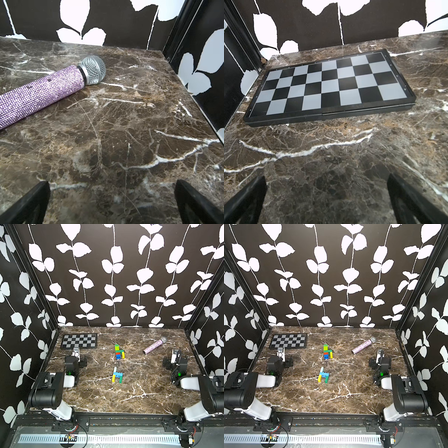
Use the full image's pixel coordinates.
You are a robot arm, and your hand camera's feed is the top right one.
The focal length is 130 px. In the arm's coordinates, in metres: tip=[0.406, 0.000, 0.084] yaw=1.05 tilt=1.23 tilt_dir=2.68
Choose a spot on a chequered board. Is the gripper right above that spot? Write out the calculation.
Chequered board: at (332, 83)
Where the gripper would land: (335, 199)
Error right in the picture: about 0.009 m (measured in the arm's xy plane; from this camera angle, the point appears left of the landing spot)
Error up in the picture: about 0.160 m
Picture right, in the arm's axes = (cos(yaw), sin(yaw)) = (cos(1.05), sin(1.05)) = (0.498, 0.867)
Picture up, in the arm's axes = (-sin(yaw), cos(yaw)) = (-0.867, 0.498)
Move = error right * picture right + error up * picture up = 0.009 * (0.498, 0.867) + 0.160 * (-0.867, 0.498) = (-0.134, 0.087) m
Target = tip + move = (0.406, 0.000) + (-0.134, 0.087) = (0.272, 0.087) m
Length of the move = sqrt((-0.134)^2 + 0.087^2) = 0.160 m
Lined up (within 0.02 m)? 0.160 >= 0.02, so no
